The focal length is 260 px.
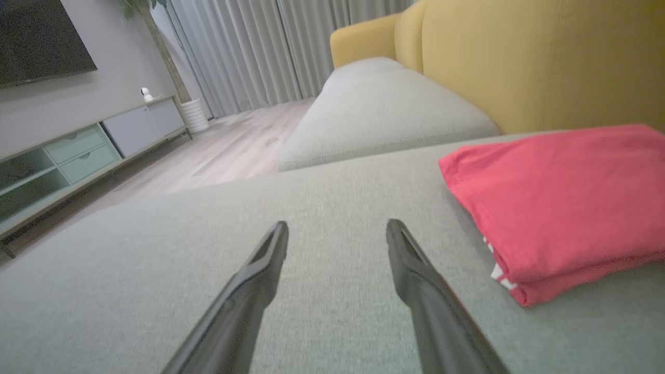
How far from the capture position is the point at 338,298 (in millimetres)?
203

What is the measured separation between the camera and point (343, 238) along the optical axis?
257 mm

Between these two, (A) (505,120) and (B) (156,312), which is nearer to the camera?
(B) (156,312)

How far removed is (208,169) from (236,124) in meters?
1.401

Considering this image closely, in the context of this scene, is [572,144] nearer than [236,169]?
Yes

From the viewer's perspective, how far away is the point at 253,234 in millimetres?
295

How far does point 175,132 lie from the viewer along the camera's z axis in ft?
8.635

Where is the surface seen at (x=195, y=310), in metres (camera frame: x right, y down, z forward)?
(-0.123, 0.091, 0.225)

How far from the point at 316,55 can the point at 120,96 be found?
2.209m

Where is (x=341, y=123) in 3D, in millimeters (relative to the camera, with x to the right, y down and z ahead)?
(22, -228, 690)

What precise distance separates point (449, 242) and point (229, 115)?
13.678 ft

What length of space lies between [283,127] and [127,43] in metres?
1.934

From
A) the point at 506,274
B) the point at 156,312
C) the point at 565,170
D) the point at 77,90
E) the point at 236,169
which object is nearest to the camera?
the point at 506,274

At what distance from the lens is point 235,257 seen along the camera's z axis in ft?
0.879

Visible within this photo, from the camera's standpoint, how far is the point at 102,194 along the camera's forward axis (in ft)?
6.311

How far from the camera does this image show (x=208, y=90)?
363.9 centimetres

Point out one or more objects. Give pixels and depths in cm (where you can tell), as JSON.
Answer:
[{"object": "low cabinet", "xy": [78, 151], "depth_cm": 173.3}, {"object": "dark wall screen", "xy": [37, 37]}]

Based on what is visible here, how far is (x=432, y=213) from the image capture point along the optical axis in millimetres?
260
